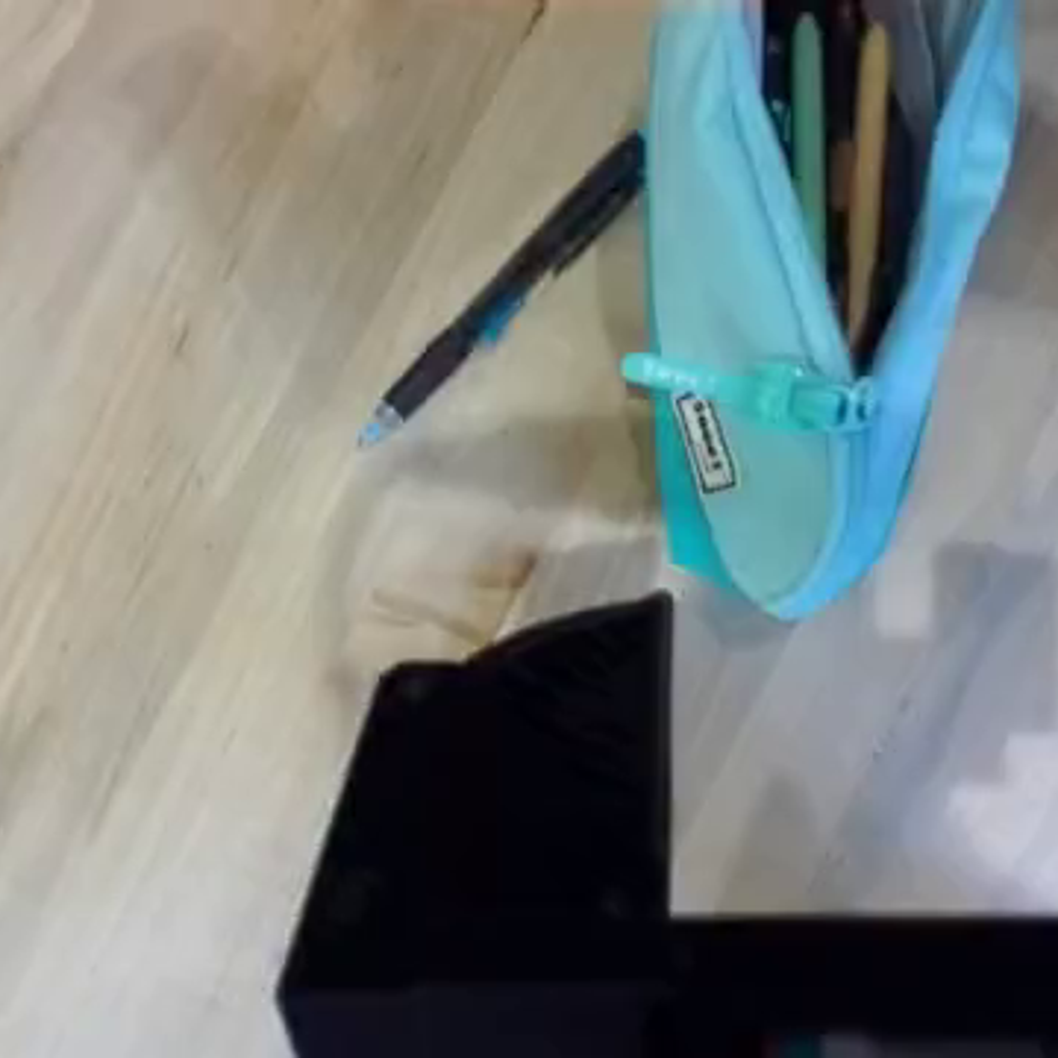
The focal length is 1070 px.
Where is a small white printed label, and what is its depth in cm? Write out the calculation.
Position in the image: (715, 465)
Opposite edges: (692, 394), (721, 490)
Size in pixels = √((721 − 692)² + (490 − 394)²) = 100 px
Actual size ≈ 3.1 cm
Distance from the camera = focal length × actual size ÷ size in pixels = 1070 × 3.1 ÷ 100 = 33.2 cm
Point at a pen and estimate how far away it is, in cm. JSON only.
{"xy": [609, 186], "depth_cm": 37.0}
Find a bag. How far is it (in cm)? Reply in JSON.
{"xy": [786, 436], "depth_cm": 30.7}
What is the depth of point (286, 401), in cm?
37.6
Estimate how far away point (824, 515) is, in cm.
30.7
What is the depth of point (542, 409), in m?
0.378
